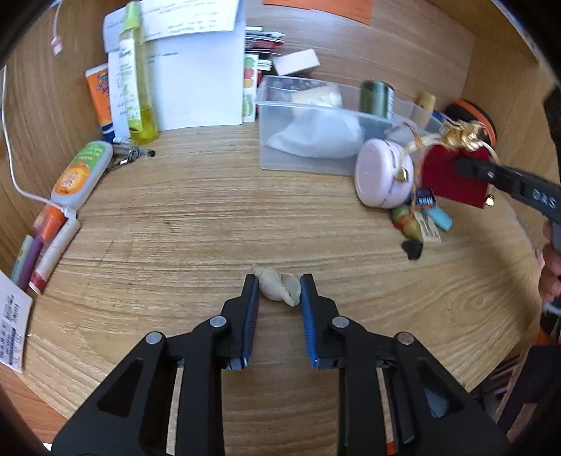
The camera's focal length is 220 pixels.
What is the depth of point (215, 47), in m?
0.201
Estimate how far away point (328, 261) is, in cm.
15.0
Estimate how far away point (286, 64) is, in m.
0.273
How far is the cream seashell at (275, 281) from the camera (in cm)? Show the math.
Real size ≈ 1.8 cm
Edge pixels: (270, 300), (279, 271)
Size in pixels = sqrt((279 - 270)^2 + (300 - 271)^2) = 30 px
Distance from the camera = focal length * real size / size in pixels = 220 * 1.8 / 30 = 13.2 cm
